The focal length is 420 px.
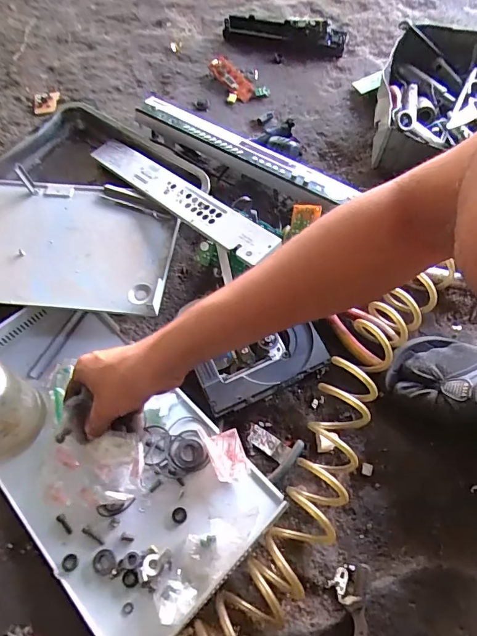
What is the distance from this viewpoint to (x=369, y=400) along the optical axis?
0.551 m

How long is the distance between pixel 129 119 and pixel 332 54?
453mm

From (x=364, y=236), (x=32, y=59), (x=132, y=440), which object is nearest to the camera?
(x=364, y=236)

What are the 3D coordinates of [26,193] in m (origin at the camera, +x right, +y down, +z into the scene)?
(-0.341, -0.200, 0.668)

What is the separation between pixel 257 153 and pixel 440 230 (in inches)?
16.59

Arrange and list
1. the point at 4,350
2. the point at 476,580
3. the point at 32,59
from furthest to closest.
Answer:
1. the point at 32,59
2. the point at 4,350
3. the point at 476,580

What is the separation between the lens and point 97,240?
63.2cm

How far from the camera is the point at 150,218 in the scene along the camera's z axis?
648 mm

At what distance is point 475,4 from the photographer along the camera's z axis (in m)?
0.952

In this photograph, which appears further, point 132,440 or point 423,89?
point 423,89

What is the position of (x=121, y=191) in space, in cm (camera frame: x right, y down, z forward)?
(-18.7, -20.2, 66.8)

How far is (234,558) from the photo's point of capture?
445mm

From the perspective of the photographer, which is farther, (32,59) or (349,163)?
(32,59)

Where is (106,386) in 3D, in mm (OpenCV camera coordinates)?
(-127, 65, 399)

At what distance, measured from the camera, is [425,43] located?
780mm

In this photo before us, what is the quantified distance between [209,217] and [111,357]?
27.3cm

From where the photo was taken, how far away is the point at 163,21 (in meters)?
0.923

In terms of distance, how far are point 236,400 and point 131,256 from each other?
261mm

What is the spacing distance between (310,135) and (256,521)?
66.6cm

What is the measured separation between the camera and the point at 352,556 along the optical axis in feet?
1.641

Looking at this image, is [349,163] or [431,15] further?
[431,15]

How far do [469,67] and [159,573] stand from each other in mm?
991

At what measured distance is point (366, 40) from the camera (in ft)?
2.991
